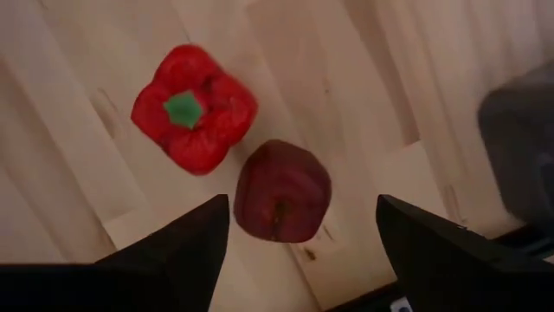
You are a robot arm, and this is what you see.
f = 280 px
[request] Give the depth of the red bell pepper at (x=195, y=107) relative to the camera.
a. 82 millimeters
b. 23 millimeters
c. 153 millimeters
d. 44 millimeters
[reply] c
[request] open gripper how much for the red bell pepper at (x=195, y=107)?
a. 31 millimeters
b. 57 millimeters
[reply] b
